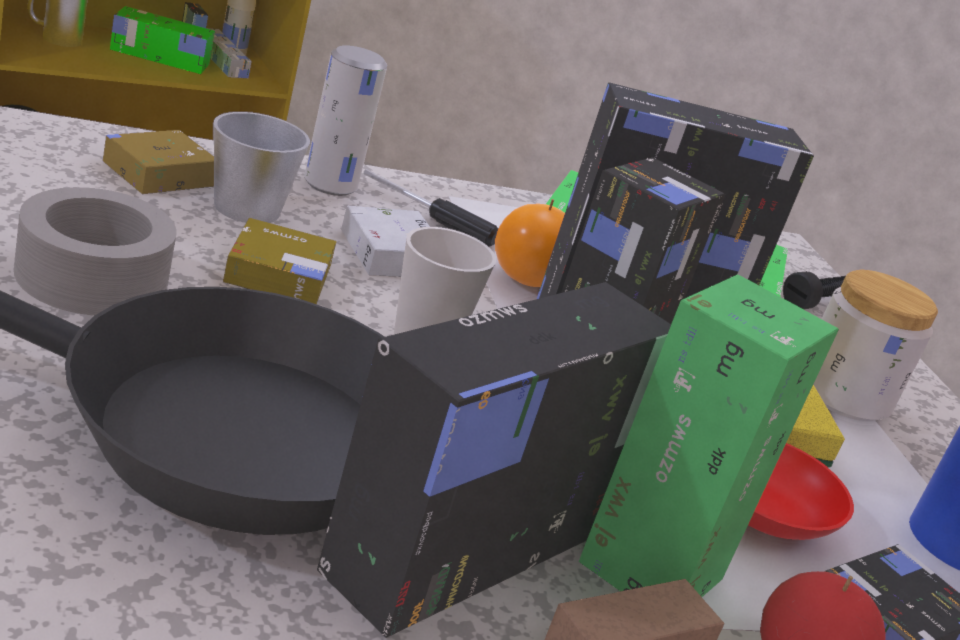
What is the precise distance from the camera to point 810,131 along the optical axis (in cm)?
326.2

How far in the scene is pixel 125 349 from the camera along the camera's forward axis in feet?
2.694

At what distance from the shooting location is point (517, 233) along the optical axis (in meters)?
1.081

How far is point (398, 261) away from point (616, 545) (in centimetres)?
38.4

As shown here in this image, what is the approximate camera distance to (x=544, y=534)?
755 millimetres

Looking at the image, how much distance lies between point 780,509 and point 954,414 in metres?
0.319

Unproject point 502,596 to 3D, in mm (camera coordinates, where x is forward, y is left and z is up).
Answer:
(737, -13, -165)

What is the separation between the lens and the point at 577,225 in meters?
0.960

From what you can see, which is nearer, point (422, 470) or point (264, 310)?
point (422, 470)

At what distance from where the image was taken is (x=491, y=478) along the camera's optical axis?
670mm

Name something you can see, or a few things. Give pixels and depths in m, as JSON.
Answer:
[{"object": "can", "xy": [345, 120], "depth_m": 1.141}, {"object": "box", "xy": [706, 436], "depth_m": 0.706}]

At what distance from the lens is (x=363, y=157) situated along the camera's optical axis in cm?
117.6

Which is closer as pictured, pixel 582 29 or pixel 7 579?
pixel 7 579

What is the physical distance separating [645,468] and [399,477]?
0.167 metres

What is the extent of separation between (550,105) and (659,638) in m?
2.919

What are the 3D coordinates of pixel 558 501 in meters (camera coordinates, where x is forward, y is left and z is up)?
(0.745, -0.047, -0.110)

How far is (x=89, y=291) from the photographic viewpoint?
87.4 cm

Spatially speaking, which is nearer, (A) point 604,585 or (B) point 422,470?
(B) point 422,470
